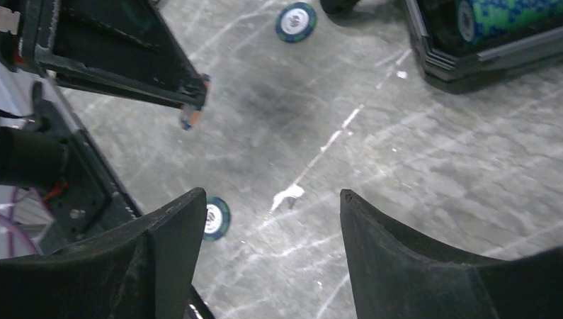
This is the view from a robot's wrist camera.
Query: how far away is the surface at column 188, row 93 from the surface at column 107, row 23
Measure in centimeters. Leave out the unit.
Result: 4.9
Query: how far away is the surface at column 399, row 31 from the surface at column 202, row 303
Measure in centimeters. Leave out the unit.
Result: 28.5
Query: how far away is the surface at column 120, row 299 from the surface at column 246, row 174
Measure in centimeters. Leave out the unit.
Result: 20.8
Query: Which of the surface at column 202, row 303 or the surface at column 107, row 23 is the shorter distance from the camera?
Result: surface at column 107, row 23
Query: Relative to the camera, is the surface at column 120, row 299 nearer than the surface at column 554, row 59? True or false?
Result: True.
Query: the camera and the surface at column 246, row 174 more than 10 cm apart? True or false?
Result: True.
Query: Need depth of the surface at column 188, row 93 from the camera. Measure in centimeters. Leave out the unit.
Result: 17.2
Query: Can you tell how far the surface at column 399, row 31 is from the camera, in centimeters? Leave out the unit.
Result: 24.6
